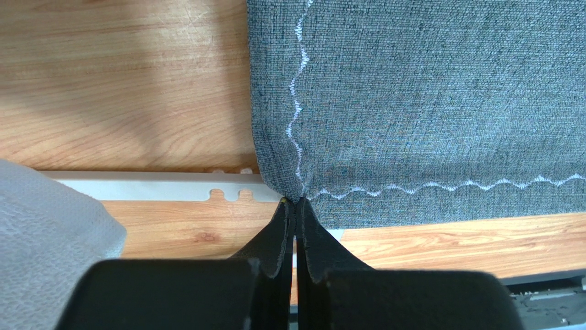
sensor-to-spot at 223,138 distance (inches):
5.6
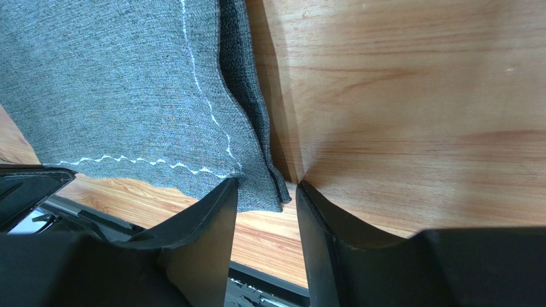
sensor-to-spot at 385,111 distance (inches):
4.1
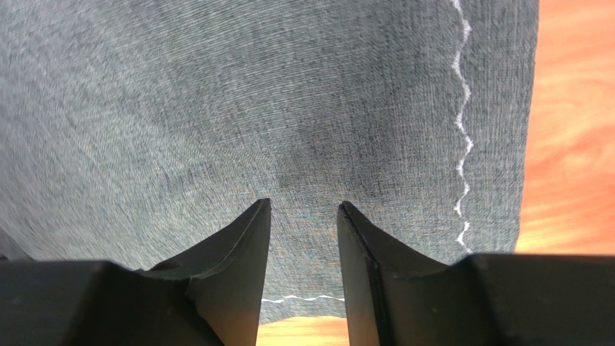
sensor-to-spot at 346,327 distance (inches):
8.6
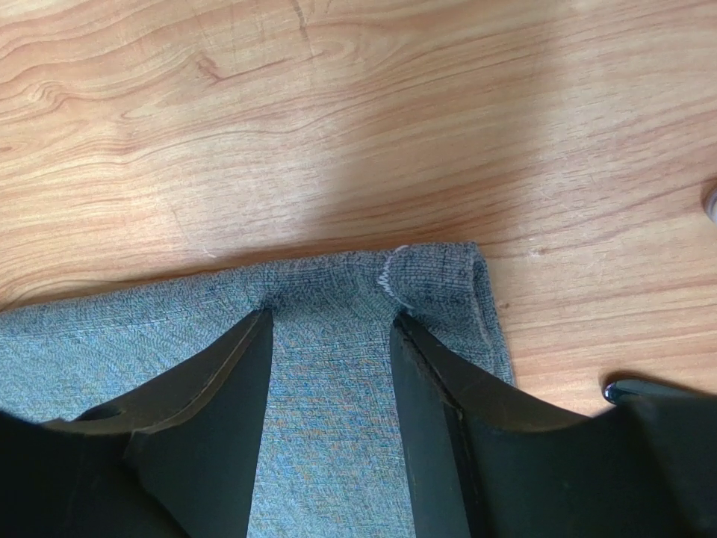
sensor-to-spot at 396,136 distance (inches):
5.0
